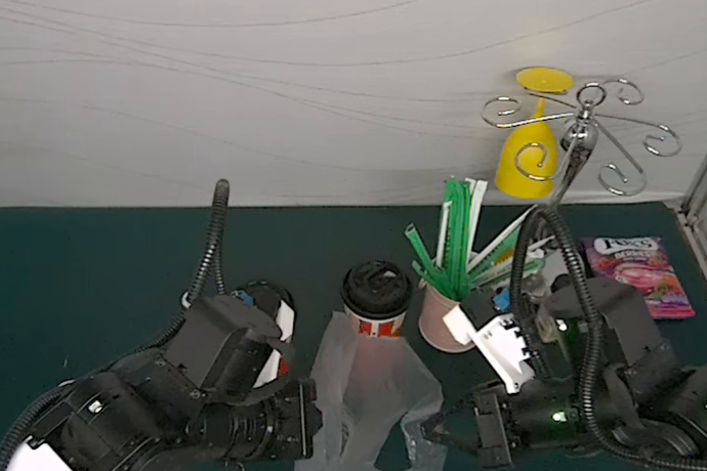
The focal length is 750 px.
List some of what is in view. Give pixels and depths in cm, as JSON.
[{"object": "metal spiral cup stand", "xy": [586, 126], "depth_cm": 92.5}]
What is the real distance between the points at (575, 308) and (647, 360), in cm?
6.2
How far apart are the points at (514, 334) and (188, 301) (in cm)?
28.8
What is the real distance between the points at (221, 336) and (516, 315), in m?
0.268
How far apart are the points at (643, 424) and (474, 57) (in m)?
0.690
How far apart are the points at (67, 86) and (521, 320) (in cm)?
76.7
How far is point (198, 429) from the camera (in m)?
0.537
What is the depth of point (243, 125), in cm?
116.2
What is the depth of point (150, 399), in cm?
52.9
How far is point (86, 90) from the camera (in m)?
1.090
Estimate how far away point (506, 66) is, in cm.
106.9
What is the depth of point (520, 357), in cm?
64.0
